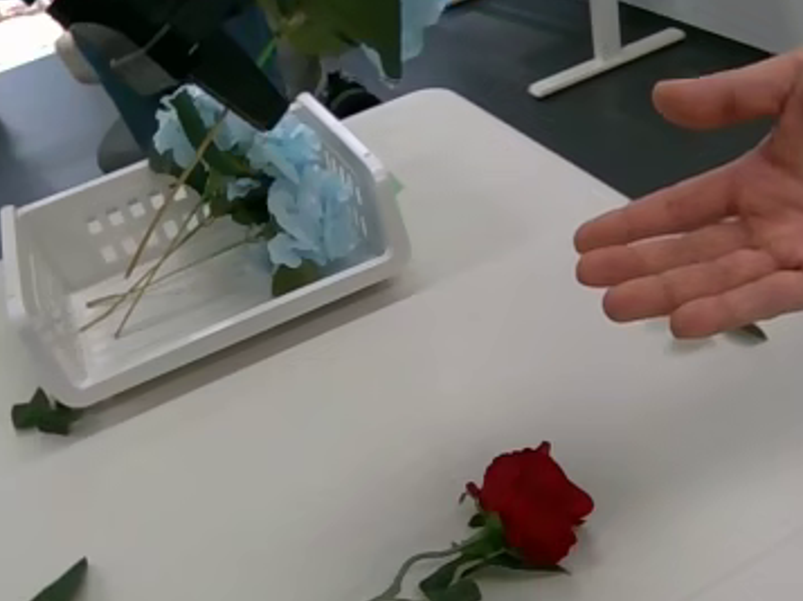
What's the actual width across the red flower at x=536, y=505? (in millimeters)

54 millimeters

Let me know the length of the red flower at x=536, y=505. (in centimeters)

7.9 centimeters

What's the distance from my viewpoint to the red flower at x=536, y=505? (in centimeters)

58.1 centimeters

